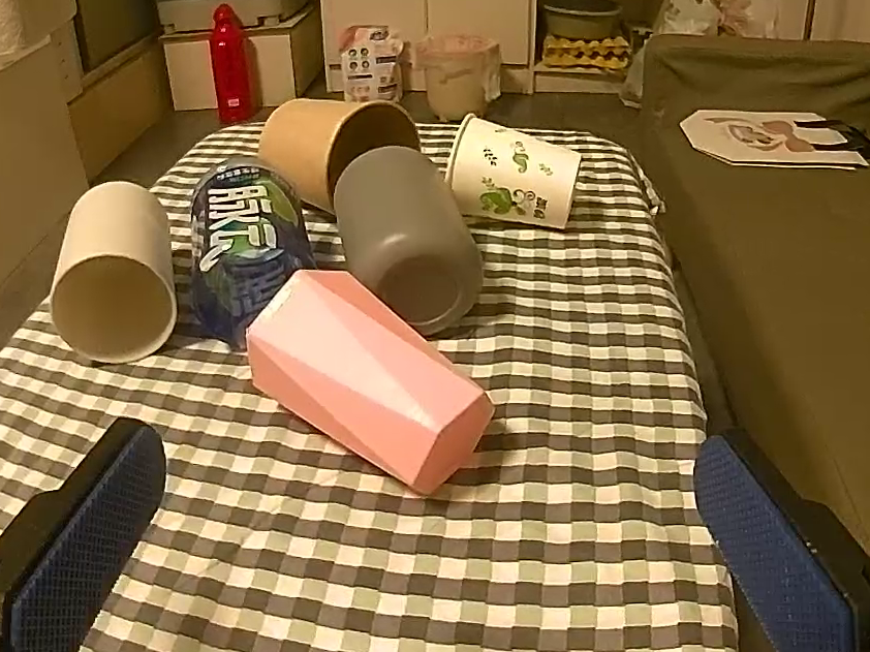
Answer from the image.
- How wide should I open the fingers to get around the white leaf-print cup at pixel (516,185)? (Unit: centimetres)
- 8.3cm
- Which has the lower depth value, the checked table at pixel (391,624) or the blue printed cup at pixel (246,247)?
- The checked table, by the look of it.
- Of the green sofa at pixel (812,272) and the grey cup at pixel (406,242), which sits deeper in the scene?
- The green sofa is further away.
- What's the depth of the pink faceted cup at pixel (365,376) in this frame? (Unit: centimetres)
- It's about 24.5cm away.
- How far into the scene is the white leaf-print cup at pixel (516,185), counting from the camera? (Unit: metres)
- Roughly 0.405m.
